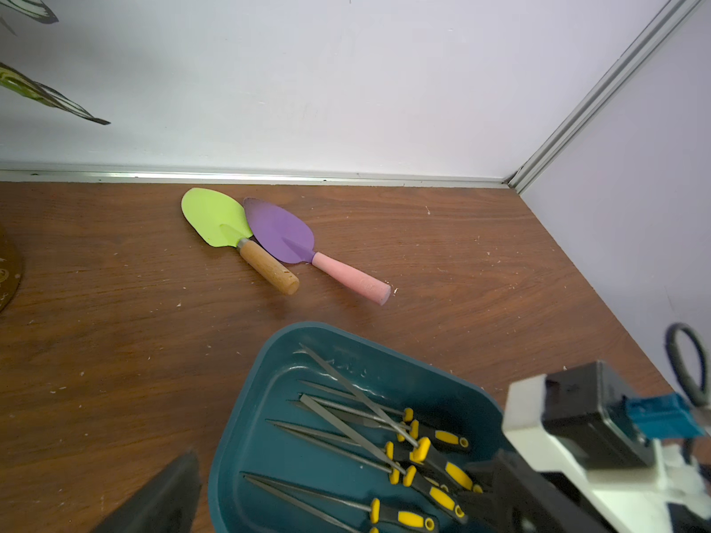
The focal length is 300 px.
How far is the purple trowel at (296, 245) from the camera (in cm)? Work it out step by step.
Physical size ≈ 19.0 cm
Opposite edges: (243, 205), (366, 297)
Size in pixels = sqrt((366 - 243)^2 + (297 - 205)^2) = 154 px
Depth = focal length * physical size / size in pixels = 300 * 19.0 / 154 = 37.0 cm
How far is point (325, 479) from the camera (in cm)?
26.4
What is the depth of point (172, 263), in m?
0.327
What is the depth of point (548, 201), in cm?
65.0
